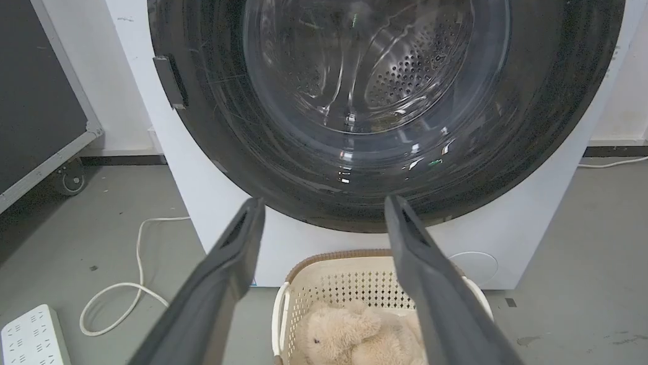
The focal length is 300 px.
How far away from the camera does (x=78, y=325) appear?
638mm

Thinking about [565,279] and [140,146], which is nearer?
[565,279]

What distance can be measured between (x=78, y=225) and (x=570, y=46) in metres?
1.22

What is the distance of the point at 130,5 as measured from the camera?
34.3 centimetres

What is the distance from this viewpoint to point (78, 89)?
1005 mm

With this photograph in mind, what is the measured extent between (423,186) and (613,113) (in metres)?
0.94

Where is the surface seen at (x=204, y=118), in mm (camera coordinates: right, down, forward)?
(-152, -81, 388)

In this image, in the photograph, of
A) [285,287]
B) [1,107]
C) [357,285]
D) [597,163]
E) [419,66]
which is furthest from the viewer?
[597,163]

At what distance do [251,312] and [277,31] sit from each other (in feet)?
1.74

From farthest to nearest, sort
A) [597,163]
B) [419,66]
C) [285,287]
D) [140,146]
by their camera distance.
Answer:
[140,146] → [597,163] → [285,287] → [419,66]

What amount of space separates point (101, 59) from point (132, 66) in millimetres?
780

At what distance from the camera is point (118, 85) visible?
1.01m

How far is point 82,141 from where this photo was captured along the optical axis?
40.60 inches

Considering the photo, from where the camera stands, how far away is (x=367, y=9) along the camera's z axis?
35.8cm

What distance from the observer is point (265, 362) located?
54.3cm

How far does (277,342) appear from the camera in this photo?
0.40 m

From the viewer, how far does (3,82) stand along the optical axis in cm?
77.4

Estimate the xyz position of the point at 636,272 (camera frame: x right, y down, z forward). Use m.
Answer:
(0.696, 0.201, 0.618)

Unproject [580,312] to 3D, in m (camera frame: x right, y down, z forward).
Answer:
(0.510, 0.259, 0.563)

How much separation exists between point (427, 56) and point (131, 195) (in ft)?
3.40

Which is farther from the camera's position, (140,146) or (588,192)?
(140,146)

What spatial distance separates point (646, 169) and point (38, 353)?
5.481 ft

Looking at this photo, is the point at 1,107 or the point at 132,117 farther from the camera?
the point at 132,117
